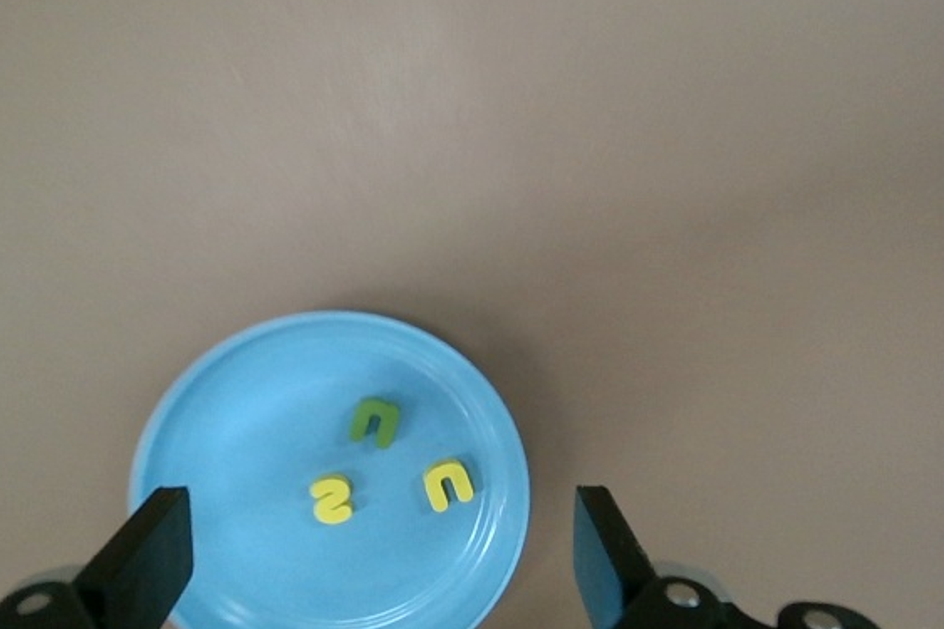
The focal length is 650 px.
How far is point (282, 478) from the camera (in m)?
0.343
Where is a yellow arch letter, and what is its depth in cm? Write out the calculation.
Pixel: (451, 475)
Edges: (426, 494), (467, 476)
Apparent size = √((467 − 426)² + (494 − 476)²) = 45 px
Actual size ≈ 2.4 cm
Depth = focal length × actual size ÷ apparent size = 650 × 2.4 ÷ 45 = 34.7 cm
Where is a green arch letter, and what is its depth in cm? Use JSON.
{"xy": [374, 408], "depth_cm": 33.8}
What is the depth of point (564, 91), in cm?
34.0
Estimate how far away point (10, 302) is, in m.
0.330
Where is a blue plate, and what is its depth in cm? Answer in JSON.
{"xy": [227, 415], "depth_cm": 33.6}
